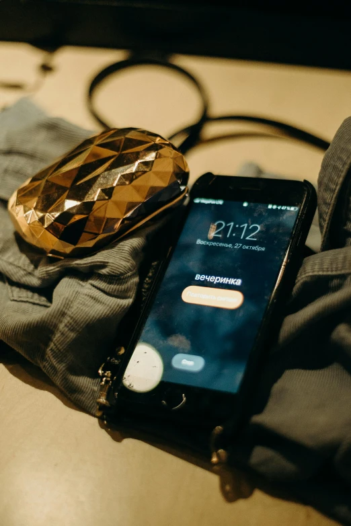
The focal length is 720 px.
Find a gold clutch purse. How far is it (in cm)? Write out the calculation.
Location: (99, 192)
Endpoints: (16, 229), (181, 155)
Size in pixels = sqrt((181 - 16)^2 + (229 - 155)^2) = 181 px
Actual size ≈ 8.7 cm
Depth = focal length * actual size / size in pixels = 720 * 8.7 / 181 = 34.6 cm
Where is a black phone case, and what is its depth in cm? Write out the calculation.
Location: (174, 424)
Endpoints: (156, 436), (305, 181)
Size in pixels = sqrt((305 - 156)^2 + (436 - 181)^2) = 295 px
Actual size ≈ 13.2 cm
Depth = focal length * actual size / size in pixels = 720 * 13.2 / 295 = 32.2 cm
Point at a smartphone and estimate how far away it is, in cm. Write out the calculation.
Location: (216, 298)
Endpoints: (162, 416), (275, 179)
Size in pixels = sqrt((275 - 162)^2 + (416 - 179)^2) = 263 px
Actual size ≈ 12.1 cm
Depth = focal length * actual size / size in pixels = 720 * 12.1 / 263 = 33.1 cm
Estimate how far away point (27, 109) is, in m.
0.432
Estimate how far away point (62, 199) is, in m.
0.340
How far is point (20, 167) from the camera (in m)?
0.396
